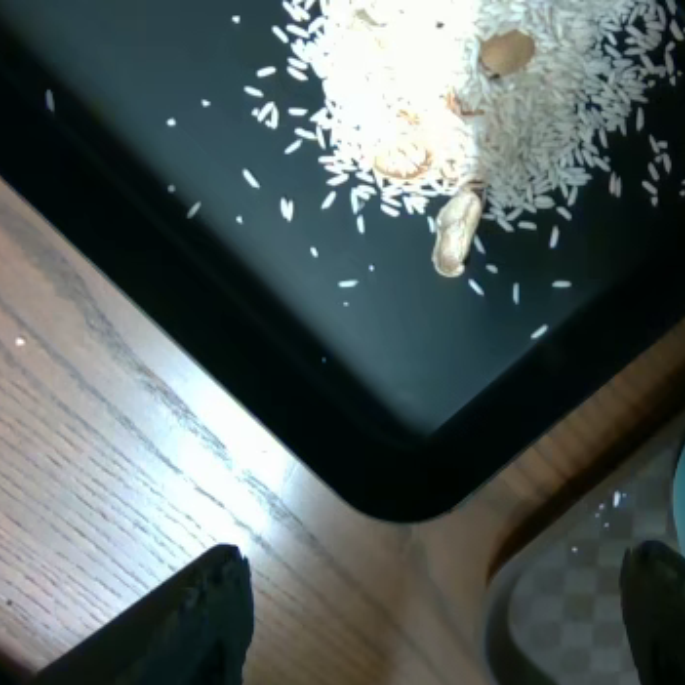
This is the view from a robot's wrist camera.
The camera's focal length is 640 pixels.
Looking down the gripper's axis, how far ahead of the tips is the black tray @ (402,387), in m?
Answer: 0.126
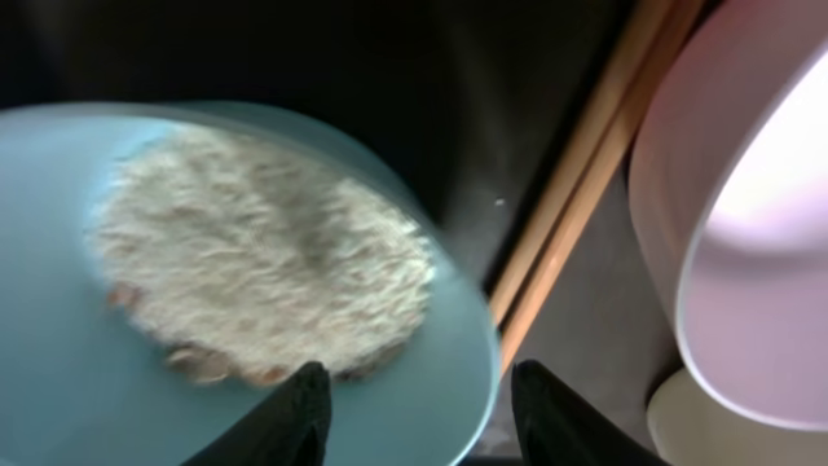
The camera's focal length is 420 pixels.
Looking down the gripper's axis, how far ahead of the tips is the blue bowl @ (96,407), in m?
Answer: 0.008
